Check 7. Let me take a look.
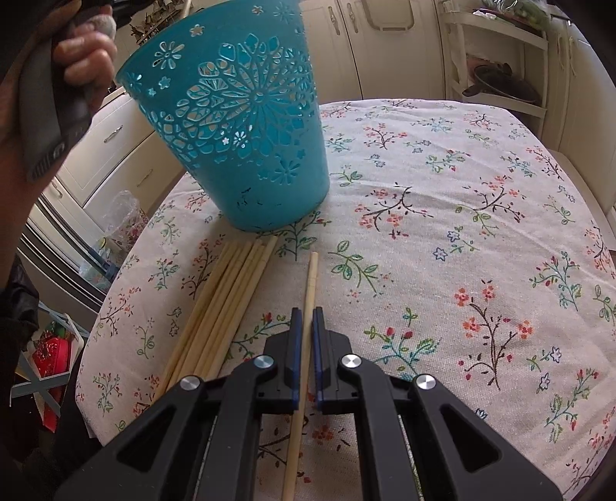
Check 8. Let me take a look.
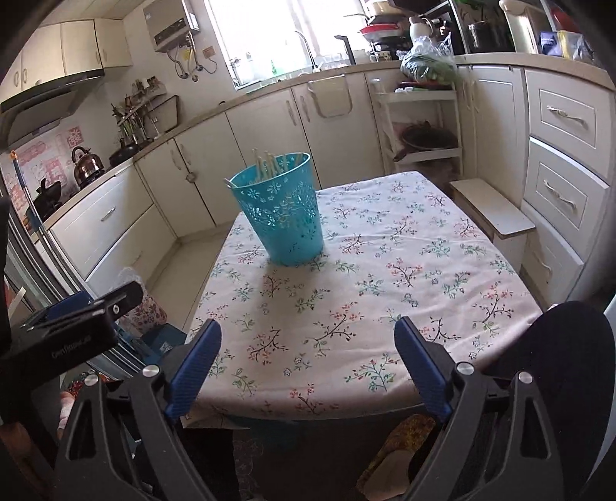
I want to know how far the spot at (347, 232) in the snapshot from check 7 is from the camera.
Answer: It's 6.3 inches away.
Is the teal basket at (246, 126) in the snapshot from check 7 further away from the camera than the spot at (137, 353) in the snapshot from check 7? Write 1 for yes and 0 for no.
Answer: 0
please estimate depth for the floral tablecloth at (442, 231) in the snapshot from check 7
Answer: I'd say 5.5 inches.
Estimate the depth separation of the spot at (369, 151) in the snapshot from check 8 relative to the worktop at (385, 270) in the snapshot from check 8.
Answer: By about 31.5 inches.
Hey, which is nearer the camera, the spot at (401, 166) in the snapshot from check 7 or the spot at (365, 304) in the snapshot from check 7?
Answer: The spot at (365, 304) in the snapshot from check 7 sits closer.
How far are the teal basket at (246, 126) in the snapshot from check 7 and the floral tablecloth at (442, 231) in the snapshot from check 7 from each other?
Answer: Somewhere around 5.4 inches.
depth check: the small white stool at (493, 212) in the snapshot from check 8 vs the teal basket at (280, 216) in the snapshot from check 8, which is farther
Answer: The small white stool is further away.
